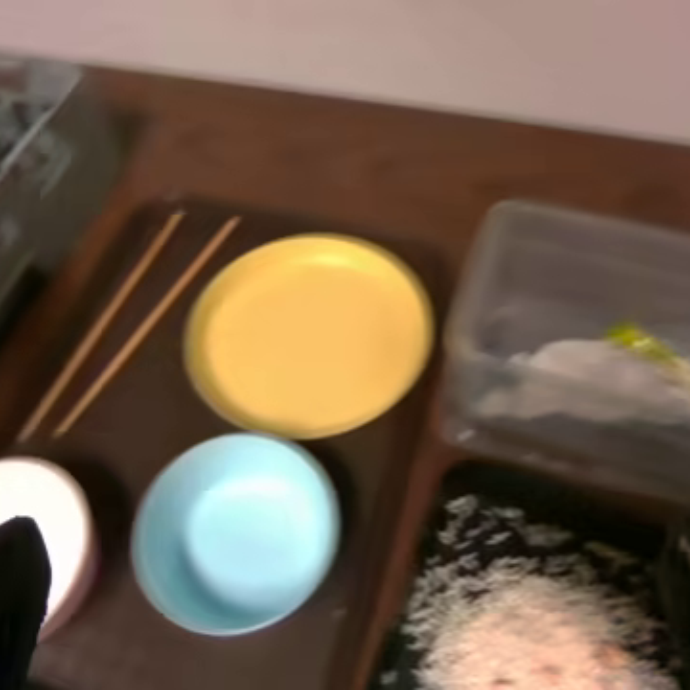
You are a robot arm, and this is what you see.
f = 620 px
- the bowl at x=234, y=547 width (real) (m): 0.125
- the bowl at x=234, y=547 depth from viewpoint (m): 0.405
